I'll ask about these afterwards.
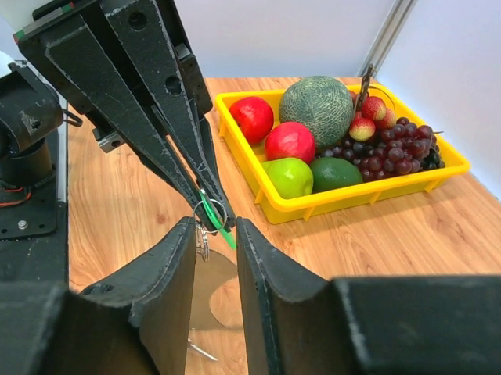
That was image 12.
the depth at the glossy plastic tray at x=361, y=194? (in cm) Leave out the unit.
47.9
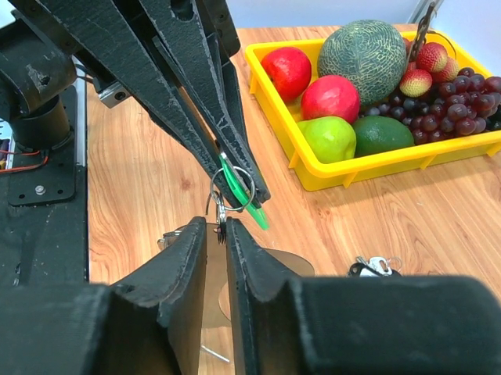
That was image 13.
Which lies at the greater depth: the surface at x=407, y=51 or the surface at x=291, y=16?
surface at x=291, y=16
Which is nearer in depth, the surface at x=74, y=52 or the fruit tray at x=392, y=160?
surface at x=74, y=52
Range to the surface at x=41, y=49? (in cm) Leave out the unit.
30.0
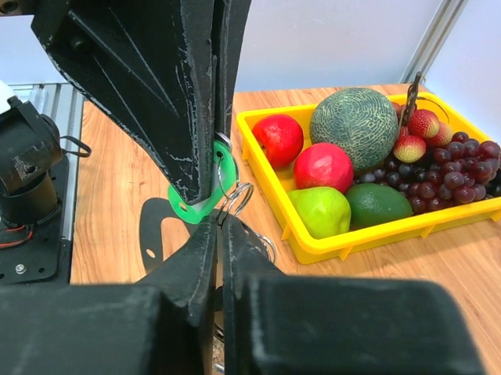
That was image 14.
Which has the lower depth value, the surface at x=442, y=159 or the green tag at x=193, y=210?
green tag at x=193, y=210
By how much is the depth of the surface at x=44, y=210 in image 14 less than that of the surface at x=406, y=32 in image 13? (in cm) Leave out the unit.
21.9
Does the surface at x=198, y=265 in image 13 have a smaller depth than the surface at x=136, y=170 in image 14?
yes
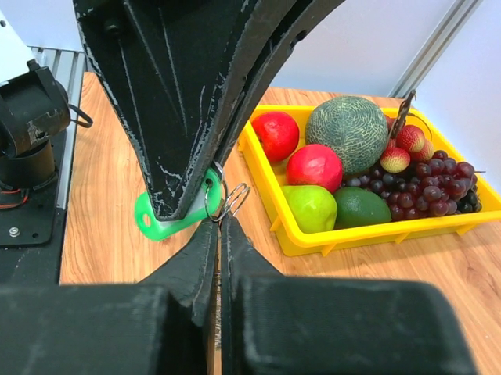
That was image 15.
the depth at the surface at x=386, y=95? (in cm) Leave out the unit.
85.7
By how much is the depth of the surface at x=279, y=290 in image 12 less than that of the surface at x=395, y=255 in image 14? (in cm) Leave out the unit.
37.4
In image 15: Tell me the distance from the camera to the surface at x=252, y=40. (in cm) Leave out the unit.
9.4
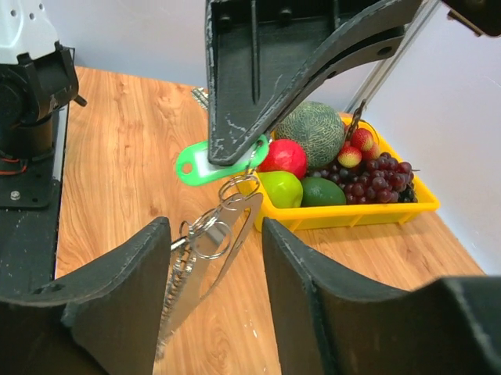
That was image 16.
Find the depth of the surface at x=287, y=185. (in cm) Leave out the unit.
47.9
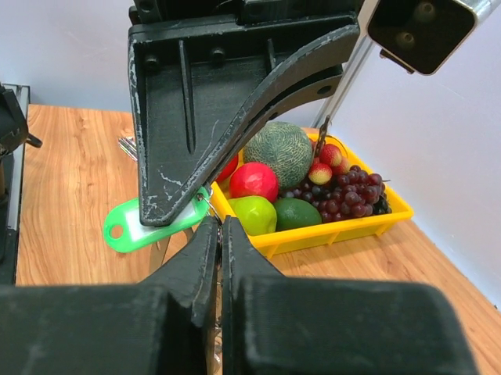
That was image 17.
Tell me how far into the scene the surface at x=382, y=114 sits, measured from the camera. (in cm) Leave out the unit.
81.6
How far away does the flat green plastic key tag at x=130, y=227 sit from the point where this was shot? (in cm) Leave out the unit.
13.8
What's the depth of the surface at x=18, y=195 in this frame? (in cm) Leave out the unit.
41.2
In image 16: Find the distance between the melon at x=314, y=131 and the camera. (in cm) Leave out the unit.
55.5
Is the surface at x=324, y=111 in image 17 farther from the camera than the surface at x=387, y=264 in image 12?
yes
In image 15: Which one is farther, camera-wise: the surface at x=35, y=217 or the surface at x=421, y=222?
surface at x=421, y=222
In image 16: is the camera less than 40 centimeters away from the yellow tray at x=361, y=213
no
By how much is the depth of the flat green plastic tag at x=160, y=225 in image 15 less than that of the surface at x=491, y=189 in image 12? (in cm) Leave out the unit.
52.6
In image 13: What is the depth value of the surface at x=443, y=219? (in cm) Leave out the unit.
44.7
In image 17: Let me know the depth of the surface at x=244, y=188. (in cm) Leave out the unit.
50.5
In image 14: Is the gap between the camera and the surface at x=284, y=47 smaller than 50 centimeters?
no
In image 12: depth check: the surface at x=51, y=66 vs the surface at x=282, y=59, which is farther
surface at x=282, y=59
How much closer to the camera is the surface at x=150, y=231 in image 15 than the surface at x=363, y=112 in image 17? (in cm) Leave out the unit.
72.3
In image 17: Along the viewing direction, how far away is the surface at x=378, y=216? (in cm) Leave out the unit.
56.8
